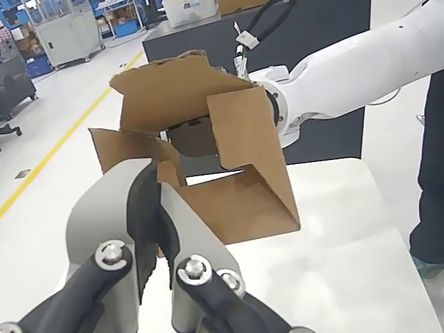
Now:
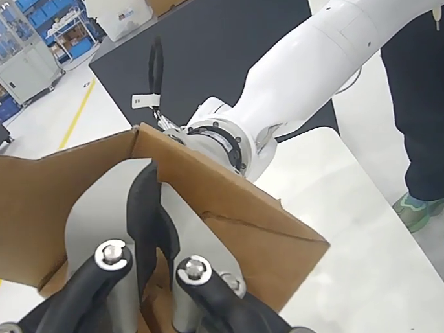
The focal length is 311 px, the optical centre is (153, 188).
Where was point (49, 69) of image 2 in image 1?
[90, 40]
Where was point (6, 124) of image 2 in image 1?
[34, 81]
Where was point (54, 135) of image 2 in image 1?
[77, 106]
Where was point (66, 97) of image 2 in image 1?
[100, 72]
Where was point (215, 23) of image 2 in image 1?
[274, 36]
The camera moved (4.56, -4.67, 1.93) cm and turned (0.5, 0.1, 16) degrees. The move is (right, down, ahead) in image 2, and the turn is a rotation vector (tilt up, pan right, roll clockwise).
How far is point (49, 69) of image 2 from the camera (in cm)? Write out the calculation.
Match in image 1: (90, 40)
Lens distortion: small
With the camera's turn undone = (90, 40) rotated by (-0.5, -0.1, -16) degrees = (52, 66)
Shift in x = 52 - 49 = 3 px, too small to triangulate
Estimated depth: about 595.6 cm
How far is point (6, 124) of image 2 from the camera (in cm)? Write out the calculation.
Match in image 1: (34, 81)
Lens distortion: small
With the camera's turn undone = (34, 81) rotated by (-0.5, -0.1, -16) degrees = (9, 121)
Shift in x = 9 - 6 = 3 px, too small to triangulate
Estimated depth: about 581.6 cm
